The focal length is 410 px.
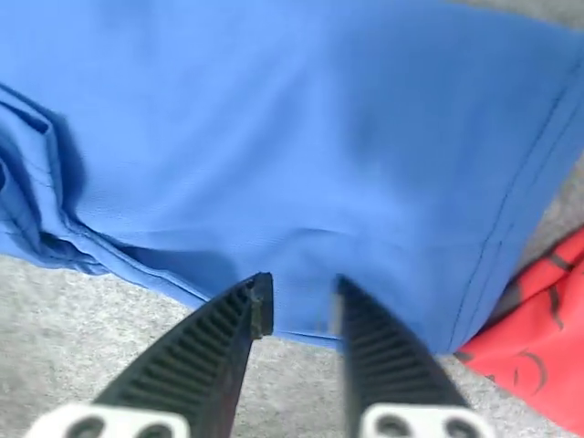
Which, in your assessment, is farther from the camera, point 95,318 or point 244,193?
point 95,318

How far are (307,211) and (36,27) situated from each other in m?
0.125

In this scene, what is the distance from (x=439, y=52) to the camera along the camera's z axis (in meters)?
0.150

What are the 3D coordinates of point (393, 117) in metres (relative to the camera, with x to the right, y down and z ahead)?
(0.037, -0.040, 0.162)

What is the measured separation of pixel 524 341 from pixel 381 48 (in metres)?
0.146

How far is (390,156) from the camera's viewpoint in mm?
169

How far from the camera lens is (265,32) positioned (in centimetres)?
14.9

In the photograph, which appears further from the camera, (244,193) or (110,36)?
(244,193)

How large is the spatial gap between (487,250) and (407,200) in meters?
0.041

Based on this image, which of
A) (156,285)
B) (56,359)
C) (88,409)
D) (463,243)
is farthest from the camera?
(56,359)

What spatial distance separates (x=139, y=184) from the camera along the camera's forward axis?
0.180m

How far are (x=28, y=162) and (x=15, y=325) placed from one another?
0.105 metres

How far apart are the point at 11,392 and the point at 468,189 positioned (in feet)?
0.940

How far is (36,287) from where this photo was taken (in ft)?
0.690

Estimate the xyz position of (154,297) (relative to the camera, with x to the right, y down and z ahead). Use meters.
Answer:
(-0.075, 0.040, 0.211)

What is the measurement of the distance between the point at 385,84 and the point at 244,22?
56 millimetres

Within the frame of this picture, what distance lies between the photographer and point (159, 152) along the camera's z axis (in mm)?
172

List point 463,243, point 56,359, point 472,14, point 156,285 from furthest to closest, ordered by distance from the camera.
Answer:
point 56,359
point 156,285
point 463,243
point 472,14

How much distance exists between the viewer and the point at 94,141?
0.172m

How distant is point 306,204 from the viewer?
0.183 metres

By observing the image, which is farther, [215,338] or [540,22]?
[540,22]

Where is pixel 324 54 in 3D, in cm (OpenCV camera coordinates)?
(0.9, -6.1, 15.2)

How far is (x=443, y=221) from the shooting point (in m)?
0.178
